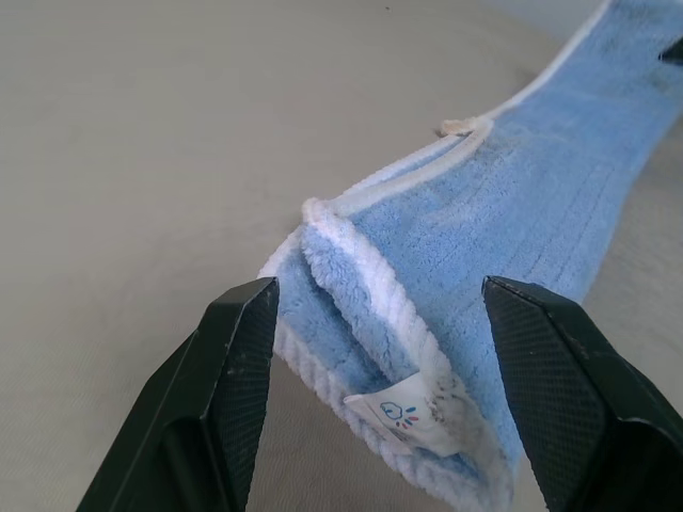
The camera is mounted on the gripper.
Question: How far from point (32, 178) is the small white tag at (400, 409)? Answer in mm.
Answer: 160

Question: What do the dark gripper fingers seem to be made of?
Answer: They seem to be made of black plastic or rubber.

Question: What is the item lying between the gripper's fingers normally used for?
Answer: It is normally used for drying or wiping things.

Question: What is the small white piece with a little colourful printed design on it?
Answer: It is a fabric label.

Question: How far from the camera would you say point (396, 437) is? Answer in mm.
Answer: 110

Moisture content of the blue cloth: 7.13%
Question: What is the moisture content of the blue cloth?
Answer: The moisture content of the blue cloth is 7.13%.

Question: Which is at less depth: point (568, 269) or the small white tag at (400, 409)?
Answer: small white tag at (400, 409)

Question: Tell which is farther away: point (79, 324) or point (263, 162).
Answer: point (263, 162)

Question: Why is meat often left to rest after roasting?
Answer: Resting lets the juices settle back through the meat so fewer run out when it is carved.

